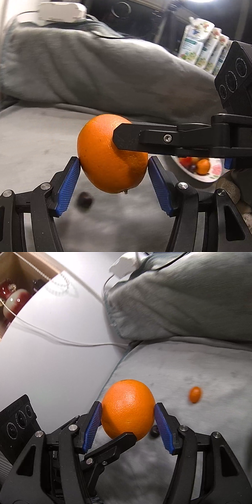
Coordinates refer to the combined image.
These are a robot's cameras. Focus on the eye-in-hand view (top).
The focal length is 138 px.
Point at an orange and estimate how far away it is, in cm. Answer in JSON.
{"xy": [108, 160], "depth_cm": 10.0}
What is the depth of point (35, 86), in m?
0.283
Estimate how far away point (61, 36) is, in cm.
23.6
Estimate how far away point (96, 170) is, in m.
0.102
